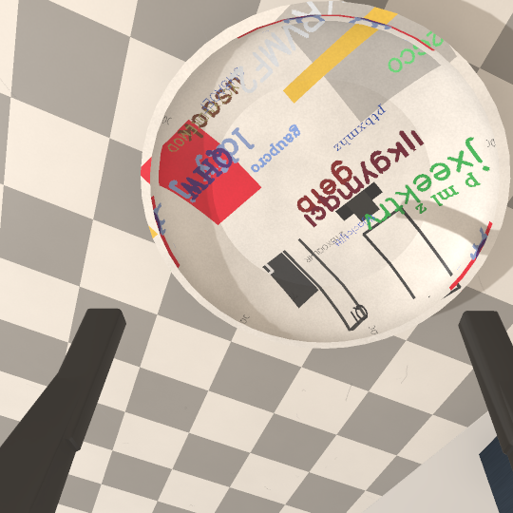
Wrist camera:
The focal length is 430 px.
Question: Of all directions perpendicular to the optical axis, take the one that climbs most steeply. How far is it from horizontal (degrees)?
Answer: 31°.

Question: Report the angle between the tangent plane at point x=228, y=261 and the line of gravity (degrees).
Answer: 65°.

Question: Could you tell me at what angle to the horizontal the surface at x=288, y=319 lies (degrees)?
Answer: 38°.

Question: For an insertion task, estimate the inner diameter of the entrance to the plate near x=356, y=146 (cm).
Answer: 13 cm.

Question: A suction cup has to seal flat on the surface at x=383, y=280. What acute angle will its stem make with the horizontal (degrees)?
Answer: 67°.

